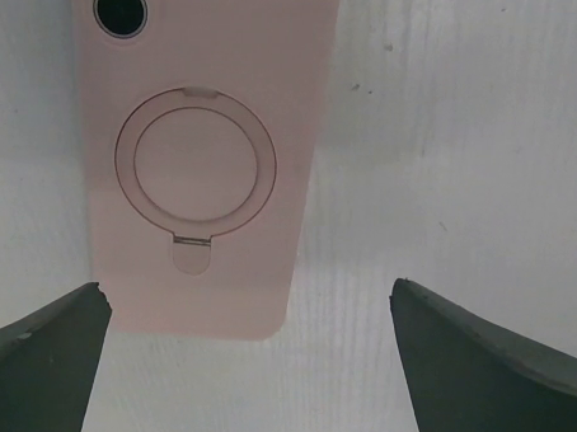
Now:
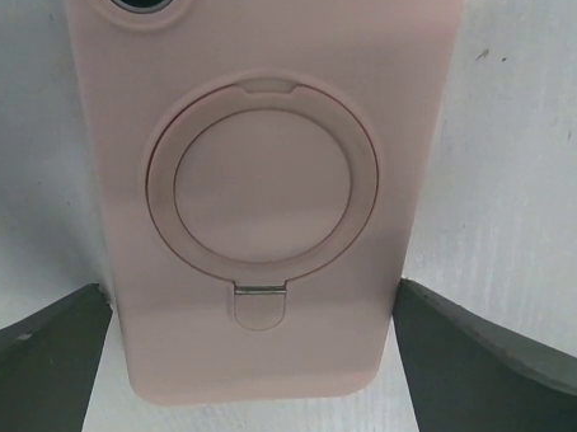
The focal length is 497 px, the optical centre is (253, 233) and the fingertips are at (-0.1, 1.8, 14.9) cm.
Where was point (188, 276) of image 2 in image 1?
[142, 222]
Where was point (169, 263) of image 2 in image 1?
[128, 212]
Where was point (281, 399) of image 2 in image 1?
[208, 338]
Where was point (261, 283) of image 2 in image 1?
[192, 236]
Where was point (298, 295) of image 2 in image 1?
[219, 249]
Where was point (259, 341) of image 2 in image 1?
[192, 282]
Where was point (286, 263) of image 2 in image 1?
[211, 222]
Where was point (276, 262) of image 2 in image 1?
[204, 221]
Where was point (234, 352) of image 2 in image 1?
[173, 289]
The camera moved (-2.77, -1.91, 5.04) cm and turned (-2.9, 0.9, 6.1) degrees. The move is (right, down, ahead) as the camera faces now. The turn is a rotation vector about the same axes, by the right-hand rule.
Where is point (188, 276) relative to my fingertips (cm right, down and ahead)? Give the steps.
Match in image 1: (142, 222)
Lens distortion: small
Corrected for the turn = (142, 222) rotated by (2.9, -0.9, -6.1) degrees = (132, 209)
Disparity in y = 209 − 276 = -67 px
Pixels from centre = 209 − 233 = -24 px
Depth = (focal length × move down − pixels from centre × move ahead) / disparity = (497 × (-1.91) − (-24) × 5.04) / (-67) = (-949.27 − (-120.96)) / (-67) = -828.31 / (-67) = 12.4 cm
Right of the camera = (x − centre x) × depth / focal length = (188 − 253) × 12.4 / 497 = -1.6 cm
Down from the camera = (y − centre y) × depth / focal length = (276 − 233) × 12.4 / 497 = 1.1 cm
From the fingertips = (right, down, depth) − fingertips = (-1.6, 1.1, 12.4) − (-0.1, 1.8, 14.9) = (-1.5, -0.7, -2.5) cm
Between the fingers? no
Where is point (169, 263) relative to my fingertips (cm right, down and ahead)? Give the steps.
Match in image 1: (128, 212)
Lens distortion: small
Corrected for the turn = (128, 212) rotated by (2.9, -0.9, -6.1) degrees = (116, 201)
Disparity in y = 201 − 263 = -62 px
Pixels from centre = 201 − 233 = -32 px
Depth = (focal length × move down − pixels from centre × move ahead) / disparity = (497 × (-1.91) − (-32) × 5.04) / (-62) = (-949.27 − (-161.28)) / (-62) = -787.99 / (-62) = 12.7 cm
Right of the camera = (x − centre x) × depth / focal length = (169 − 253) × 12.7 / 497 = -2.1 cm
Down from the camera = (y − centre y) × depth / focal length = (263 − 233) × 12.7 / 497 = 0.8 cm
From the fingertips = (right, down, depth) − fingertips = (-2.1, 0.8, 12.7) − (-0.1, 1.8, 14.9) = (-2.0, -1.0, -2.2) cm
Between the fingers? no
